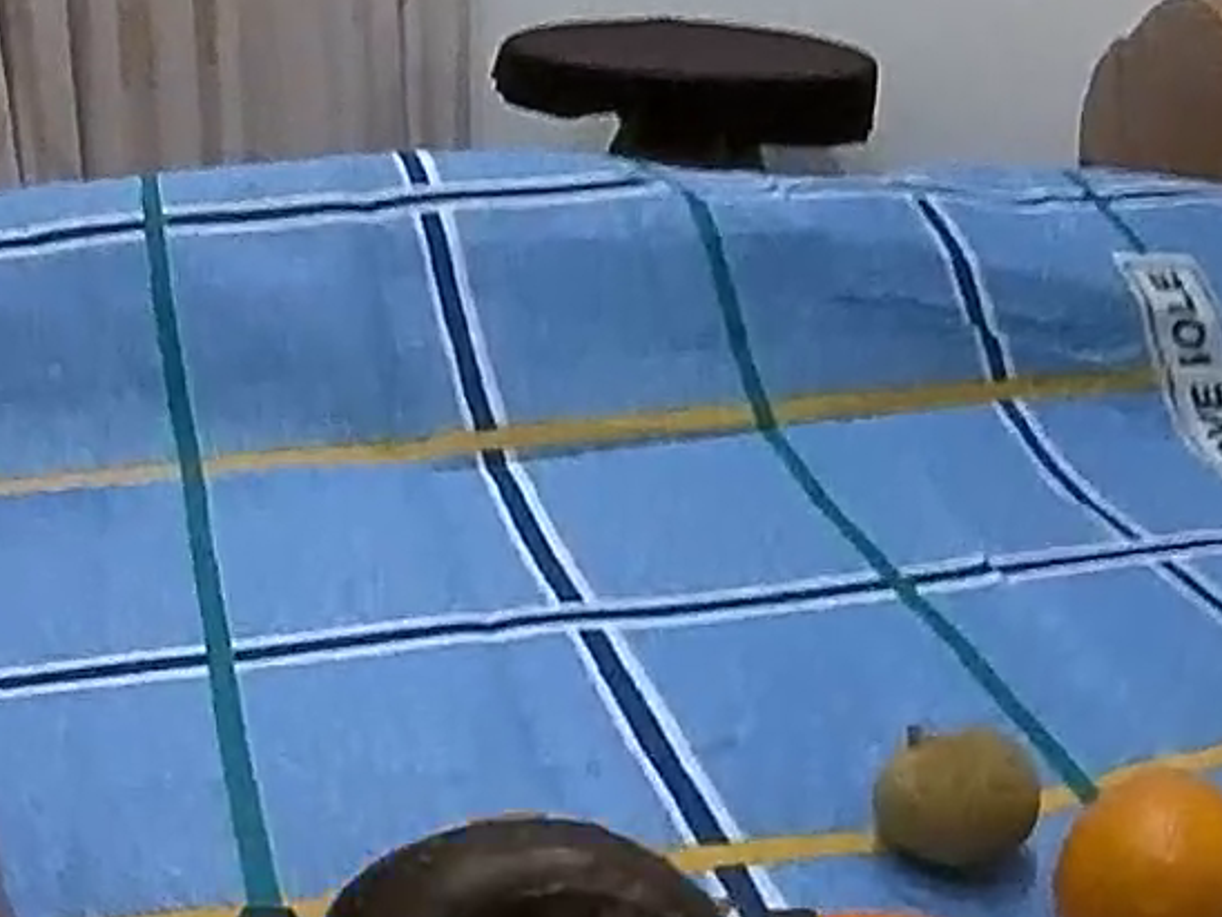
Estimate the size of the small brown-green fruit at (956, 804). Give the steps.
Physical span ~ 2.5 cm
Edge pixels: (956, 730), (956, 873)
Span in the image = 873 - 730 = 143 px
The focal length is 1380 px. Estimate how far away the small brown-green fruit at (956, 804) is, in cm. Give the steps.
Depth = focal length * physical span / span in the image = 1380 * 2.5 / 143 = 24.1 cm
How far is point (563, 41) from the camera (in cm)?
208.5
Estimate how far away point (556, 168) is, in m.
0.396
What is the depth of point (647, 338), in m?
0.376
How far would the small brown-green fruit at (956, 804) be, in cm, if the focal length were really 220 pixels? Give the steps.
Depth = focal length * physical span / span in the image = 220 * 2.5 / 143 = 3.8 cm
